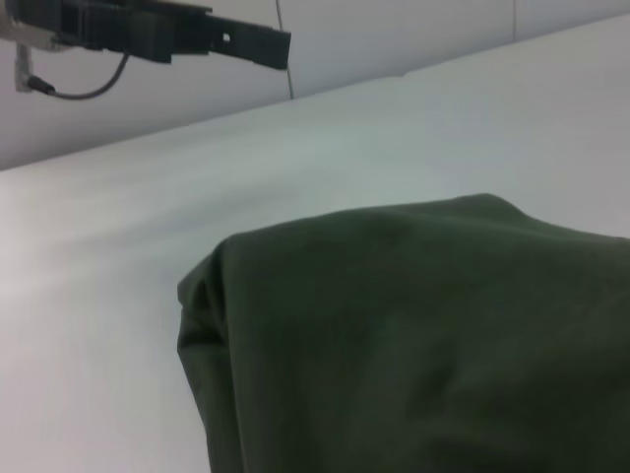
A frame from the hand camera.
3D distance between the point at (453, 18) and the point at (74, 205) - 24.6 in
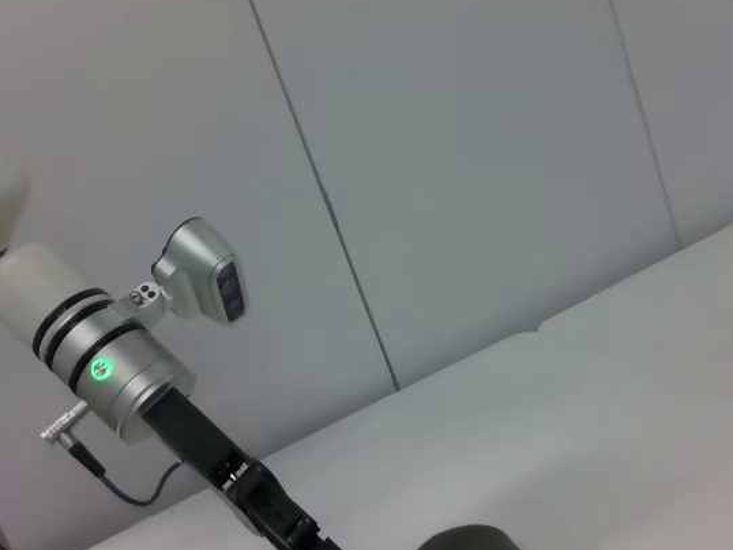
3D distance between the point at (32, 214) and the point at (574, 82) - 22.8 in
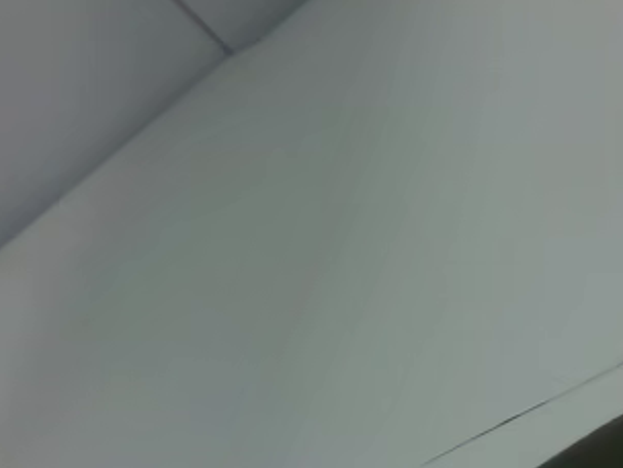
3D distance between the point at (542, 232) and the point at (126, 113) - 26.6 in
